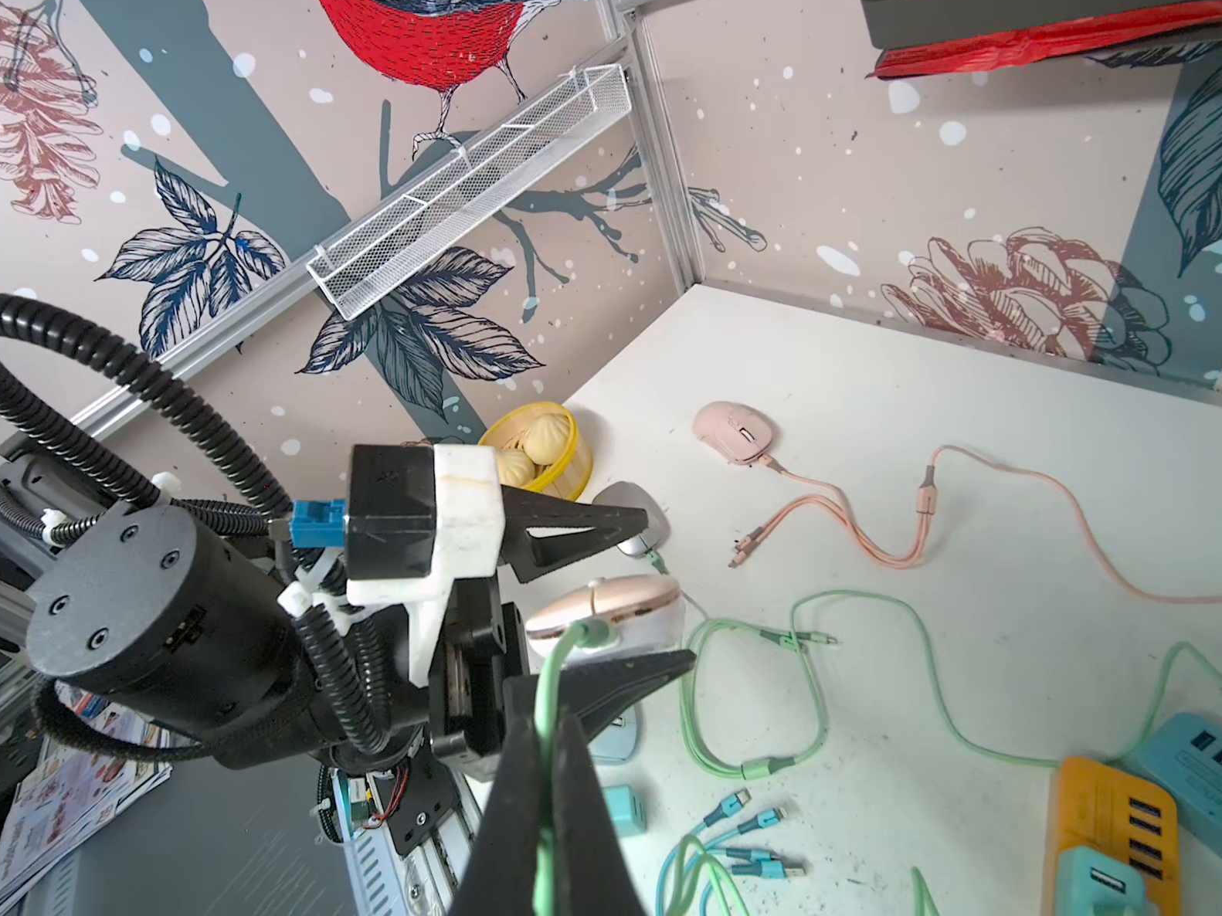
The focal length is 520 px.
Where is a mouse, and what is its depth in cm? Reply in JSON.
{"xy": [731, 425], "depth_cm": 62.4}
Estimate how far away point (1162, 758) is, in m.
0.318
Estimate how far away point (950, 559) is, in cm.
46.4
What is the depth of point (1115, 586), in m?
0.403
